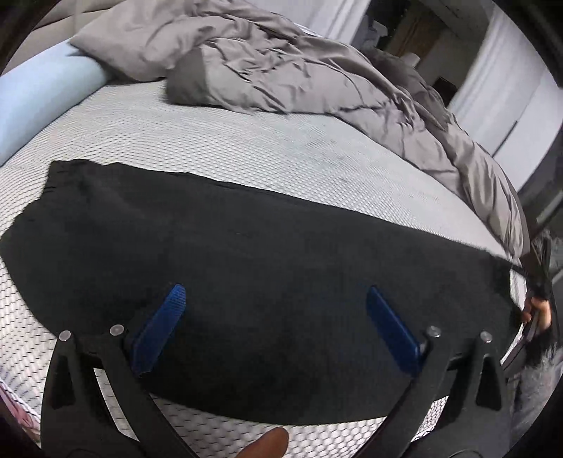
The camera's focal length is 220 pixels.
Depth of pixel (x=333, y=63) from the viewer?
That's 605 mm.

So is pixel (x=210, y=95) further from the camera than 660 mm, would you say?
No

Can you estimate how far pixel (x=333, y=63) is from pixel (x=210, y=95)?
Close to 481 mm.

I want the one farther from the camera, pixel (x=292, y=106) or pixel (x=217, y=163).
The farther one is pixel (x=292, y=106).

